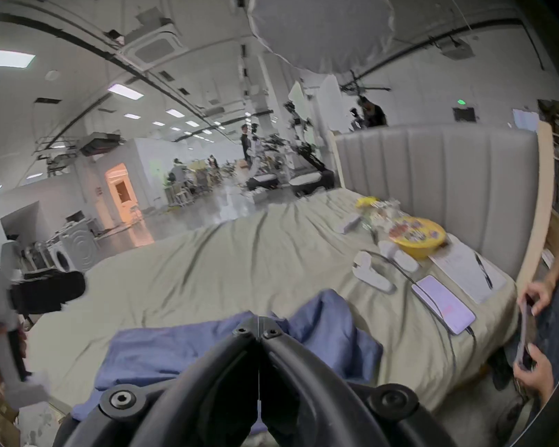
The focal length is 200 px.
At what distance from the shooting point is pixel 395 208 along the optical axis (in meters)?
0.675

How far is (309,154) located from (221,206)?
2.298 metres

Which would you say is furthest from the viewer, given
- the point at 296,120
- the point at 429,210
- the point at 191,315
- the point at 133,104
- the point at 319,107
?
the point at 133,104

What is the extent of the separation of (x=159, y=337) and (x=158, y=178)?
762.6 cm

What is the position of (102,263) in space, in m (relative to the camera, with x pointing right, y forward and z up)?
(-1.283, 1.017, -0.281)

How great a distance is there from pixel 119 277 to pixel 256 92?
7677 mm

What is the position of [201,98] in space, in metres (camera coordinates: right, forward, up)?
(-2.935, 6.336, 4.990)

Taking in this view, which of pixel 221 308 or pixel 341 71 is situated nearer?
pixel 221 308

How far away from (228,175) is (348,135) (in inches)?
250.19

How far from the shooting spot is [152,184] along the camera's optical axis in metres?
6.050

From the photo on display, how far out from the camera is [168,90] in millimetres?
4905

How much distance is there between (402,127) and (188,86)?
27.593ft

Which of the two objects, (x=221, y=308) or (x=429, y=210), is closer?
(x=221, y=308)

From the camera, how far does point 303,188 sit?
2960 millimetres

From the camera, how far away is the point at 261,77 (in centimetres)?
597.2

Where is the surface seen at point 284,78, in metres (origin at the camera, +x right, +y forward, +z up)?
(0.257, 5.076, 4.510)

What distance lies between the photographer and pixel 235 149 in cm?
714.1

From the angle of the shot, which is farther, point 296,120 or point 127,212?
point 127,212

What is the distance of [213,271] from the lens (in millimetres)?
650

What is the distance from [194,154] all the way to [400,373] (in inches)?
311.89

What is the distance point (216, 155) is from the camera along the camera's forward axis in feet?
22.858

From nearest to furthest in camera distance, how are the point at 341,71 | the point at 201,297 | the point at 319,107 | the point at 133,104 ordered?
1. the point at 201,297
2. the point at 341,71
3. the point at 319,107
4. the point at 133,104

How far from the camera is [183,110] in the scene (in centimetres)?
620.9
